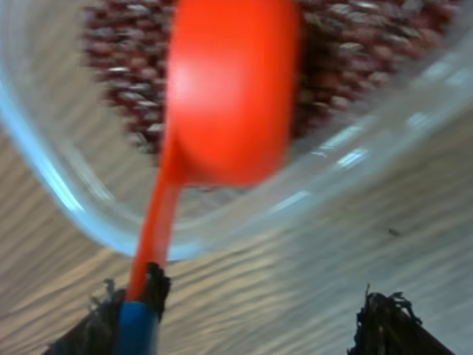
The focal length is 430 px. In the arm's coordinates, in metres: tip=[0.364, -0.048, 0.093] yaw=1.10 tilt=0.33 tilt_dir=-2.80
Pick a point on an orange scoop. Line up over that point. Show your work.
Orange scoop: at (241, 120)
Where the gripper would land: (315, 192)
Gap right in the image ≈ -0.011 m
Gap up in the image ≈ 0.040 m
Image right, in the arm's axes = (cos(yaw), sin(yaw)) = (cos(1.10), sin(1.10)) = (0.454, 0.891)
Image up, in the arm's axes = (-sin(yaw), cos(yaw)) = (-0.891, 0.454)
Move = gap right * image right + gap up * image up = -0.011 * (0.454, 0.891) + 0.040 * (-0.891, 0.454) = (-0.041, 0.008) m
New position = tip + move = (0.364, -0.048) + (-0.041, 0.008) = (0.323, -0.040) m
Length of the move = sqrt((-0.041)^2 + 0.008^2) = 0.042 m
Lined up before the move (within 0.02 m)? 0.042 >= 0.02, so no
